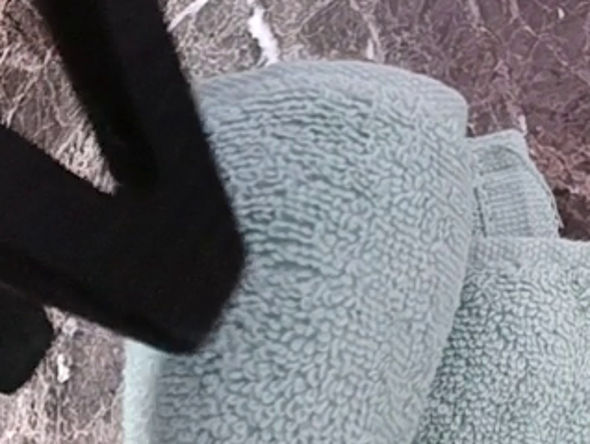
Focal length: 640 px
depth reading for the surface at (253, 257) - 8.1 cm
the surface at (41, 119) distance from viewpoint - 20.5 cm
sensor-to-surface at (91, 23) distance - 5.9 cm
3D distance between the surface at (41, 119) and the surface at (32, 45) - 4.3 cm
which farther the surface at (373, 274) vs the surface at (19, 80) - The surface at (19, 80)
the surface at (32, 45) depth from viewpoint - 22.7 cm
the surface at (384, 207) distance from the surface at (91, 23) - 4.6 cm
the surface at (384, 207) depth estimate - 8.6 cm
